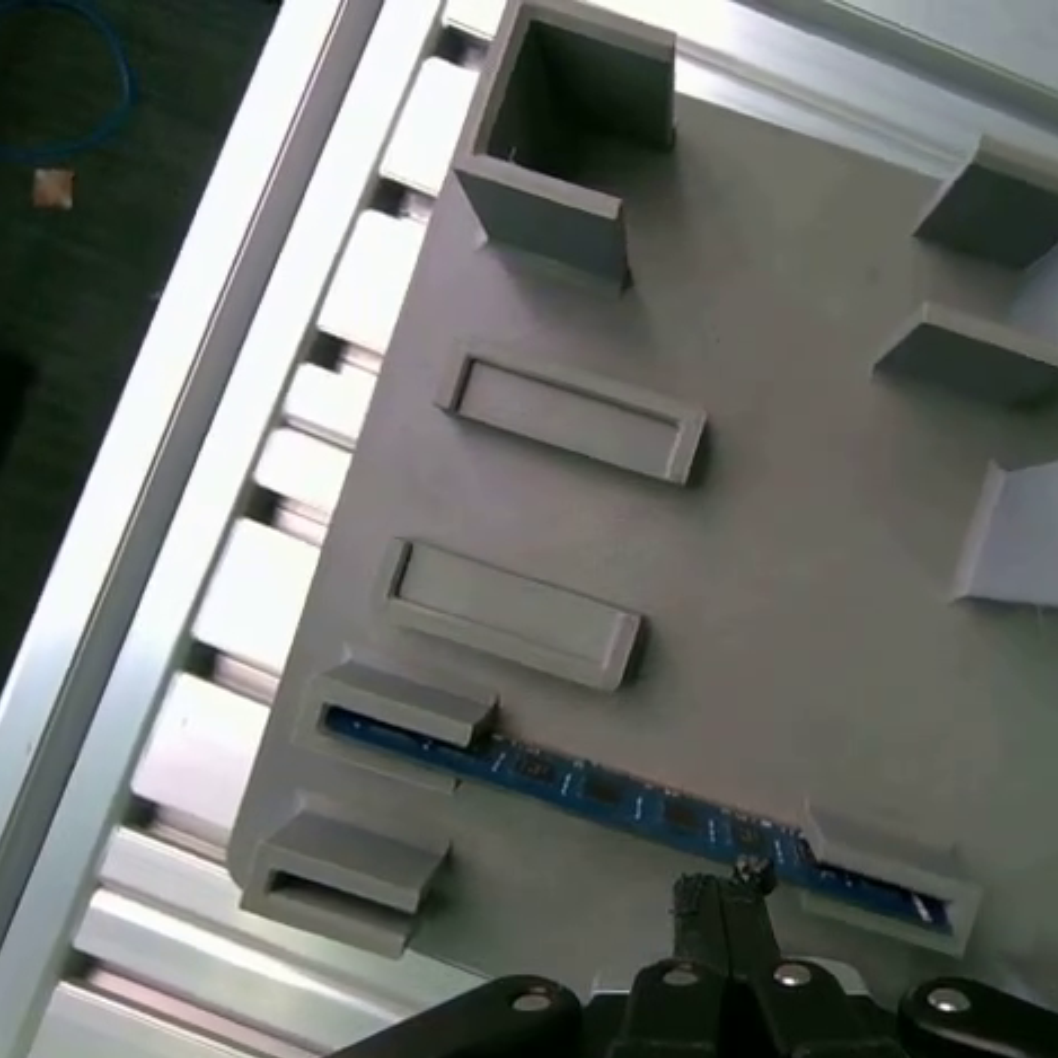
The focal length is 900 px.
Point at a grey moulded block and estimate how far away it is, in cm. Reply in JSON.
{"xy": [332, 878], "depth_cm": 18.2}
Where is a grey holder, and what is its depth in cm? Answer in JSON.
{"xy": [1023, 213], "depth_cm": 18.1}
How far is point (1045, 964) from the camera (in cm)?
20.8
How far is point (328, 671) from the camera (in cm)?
18.8
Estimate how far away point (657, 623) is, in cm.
20.6
